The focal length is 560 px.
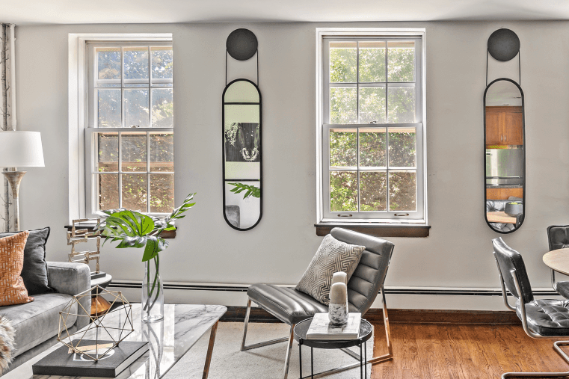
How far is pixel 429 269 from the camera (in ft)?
15.0

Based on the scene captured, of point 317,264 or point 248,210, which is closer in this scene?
point 317,264

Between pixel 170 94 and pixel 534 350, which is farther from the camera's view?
pixel 170 94

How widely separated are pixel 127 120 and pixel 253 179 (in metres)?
1.30

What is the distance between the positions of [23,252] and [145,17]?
198cm

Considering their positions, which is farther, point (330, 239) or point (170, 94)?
point (170, 94)

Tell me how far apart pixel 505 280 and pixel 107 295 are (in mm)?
3333

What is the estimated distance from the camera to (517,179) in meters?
4.36

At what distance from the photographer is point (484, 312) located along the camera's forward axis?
14.7ft

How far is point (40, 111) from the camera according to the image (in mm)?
5203

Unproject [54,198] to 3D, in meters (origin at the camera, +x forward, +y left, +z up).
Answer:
(5.24, 1.95, -0.06)

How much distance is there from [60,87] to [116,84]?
0.44 meters

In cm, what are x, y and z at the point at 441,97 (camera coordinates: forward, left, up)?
(446, -130, 76)

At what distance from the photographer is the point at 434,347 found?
400cm

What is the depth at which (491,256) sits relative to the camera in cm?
447

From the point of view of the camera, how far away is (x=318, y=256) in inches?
161

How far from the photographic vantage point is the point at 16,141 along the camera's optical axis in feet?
14.7

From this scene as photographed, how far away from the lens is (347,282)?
12.7 ft

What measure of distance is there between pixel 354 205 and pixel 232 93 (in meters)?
1.39

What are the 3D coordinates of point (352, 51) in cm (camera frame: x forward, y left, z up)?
(475, -59, 120)

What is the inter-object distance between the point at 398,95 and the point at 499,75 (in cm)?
86
